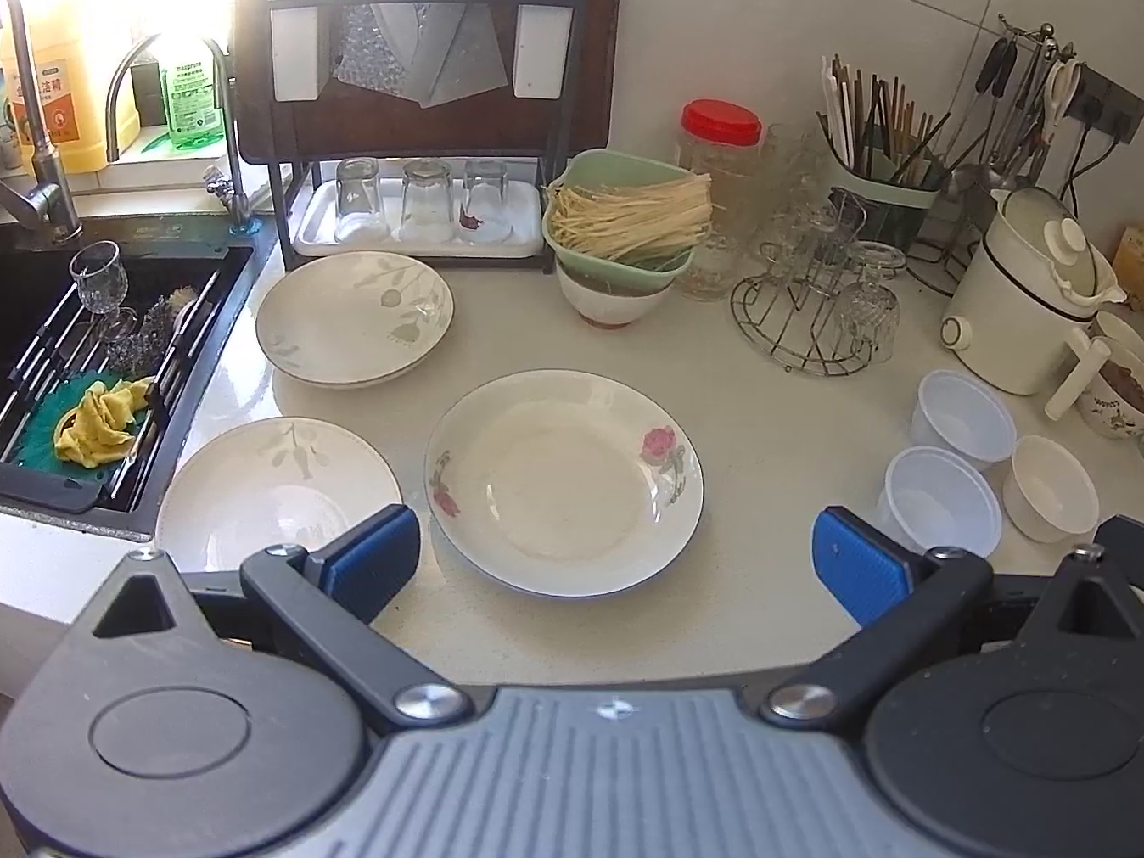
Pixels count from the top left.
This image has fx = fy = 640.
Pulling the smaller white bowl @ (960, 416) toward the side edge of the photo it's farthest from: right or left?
left
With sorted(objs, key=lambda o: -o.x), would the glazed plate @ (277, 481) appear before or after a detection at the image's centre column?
after
